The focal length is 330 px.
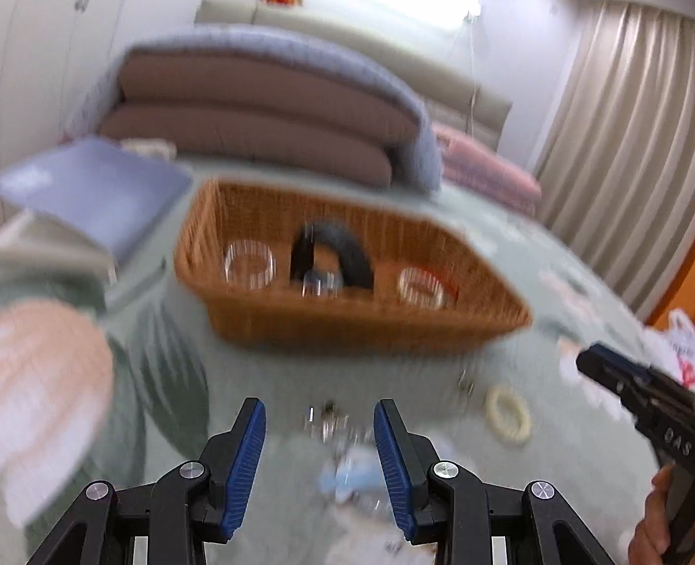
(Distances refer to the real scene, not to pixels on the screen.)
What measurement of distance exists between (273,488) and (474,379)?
19.8cm

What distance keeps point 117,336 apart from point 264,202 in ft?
0.618

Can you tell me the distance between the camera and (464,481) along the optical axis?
2.62 inches

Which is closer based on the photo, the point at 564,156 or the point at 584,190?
the point at 584,190

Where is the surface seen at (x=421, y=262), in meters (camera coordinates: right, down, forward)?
(0.089, -0.025, 0.389)

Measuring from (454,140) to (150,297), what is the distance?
1.327 m

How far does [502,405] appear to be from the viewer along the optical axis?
251mm

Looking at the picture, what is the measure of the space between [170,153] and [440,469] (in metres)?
0.562

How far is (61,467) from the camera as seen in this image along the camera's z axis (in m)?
0.097

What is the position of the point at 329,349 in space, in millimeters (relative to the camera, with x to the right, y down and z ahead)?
(-13, 49, 239)

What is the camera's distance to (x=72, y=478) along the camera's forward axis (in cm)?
9.6

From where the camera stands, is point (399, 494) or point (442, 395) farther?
point (442, 395)

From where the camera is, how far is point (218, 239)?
0.915 feet

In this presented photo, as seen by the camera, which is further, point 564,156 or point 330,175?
point 564,156

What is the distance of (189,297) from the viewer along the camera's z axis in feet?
0.766

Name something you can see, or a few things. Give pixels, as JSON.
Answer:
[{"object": "clear beaded bracelet", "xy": [250, 264]}, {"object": "black watch", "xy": [332, 260]}]

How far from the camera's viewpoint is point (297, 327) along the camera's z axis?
0.199m

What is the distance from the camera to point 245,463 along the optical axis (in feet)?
0.258
